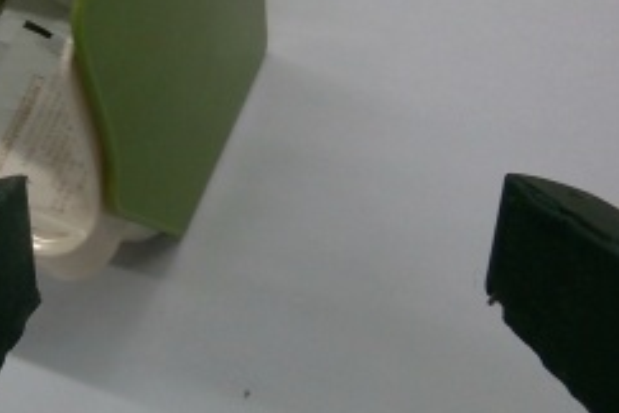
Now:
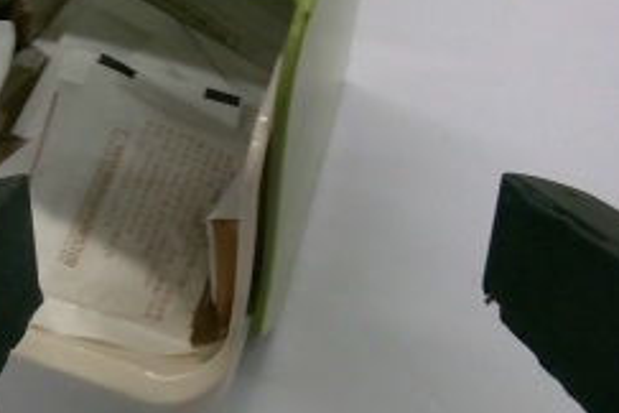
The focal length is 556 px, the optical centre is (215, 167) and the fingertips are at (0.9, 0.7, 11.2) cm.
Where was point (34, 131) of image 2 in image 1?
out of view
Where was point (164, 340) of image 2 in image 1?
[64, 226]
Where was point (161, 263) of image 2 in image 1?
[64, 171]
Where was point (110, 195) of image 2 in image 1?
[29, 122]
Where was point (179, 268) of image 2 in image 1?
[78, 175]
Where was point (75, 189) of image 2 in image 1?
[3, 118]
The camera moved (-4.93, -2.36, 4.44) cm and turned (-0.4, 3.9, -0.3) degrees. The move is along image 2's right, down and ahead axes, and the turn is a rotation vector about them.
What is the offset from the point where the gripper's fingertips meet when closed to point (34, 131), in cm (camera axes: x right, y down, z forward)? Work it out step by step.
Match in image 1: out of view, so can't triangulate
Depth: about 13.5 cm
Right of the camera = (x - centre x) * depth / focal length = (34 - 215) * 13.5 / 556 = -4.4 cm
Down from the camera = (y - centre y) * depth / focal length = (131 - 167) * 13.5 / 556 = -0.9 cm
Offset = (right, down, depth) - fingertips = (-4.4, -0.9, 13.5) - (0.9, 0.7, 11.2) = (-5.3, -1.6, 2.3) cm
Is that point where the fingertips would close? no
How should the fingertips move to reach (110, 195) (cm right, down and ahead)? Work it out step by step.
Match in image 1: (29, 122)
Lens distortion: small
Corrected for the turn = (29, 122) rotated by (0.4, -3.9, 0.3) degrees = (-14, 116)
Shift in x = -14 - 110 = -124 px
Pixels from centre = -14 - 215 = -229 px
Depth = (focal length * move right - pixels from centre * move ahead) / shift = (556 * (-4.93) - (-229) * 4.44) / (-124) = (-2741.08 - (-1016.76)) / (-124) = -1724.32 / (-124) = 13.9 cm
Right of the camera = (x - centre x) * depth / focal length = (110 - 215) * 13.9 / 556 = -2.6 cm
Down from the camera = (y - centre y) * depth / focal length = (195 - 167) * 13.9 / 556 = 0.7 cm
Offset = (right, down, depth) - fingertips = (-2.6, 0.7, 13.9) - (0.9, 0.7, 11.2) = (-3.5, 0.0, 2.7) cm
Is that point where the fingertips would close? no
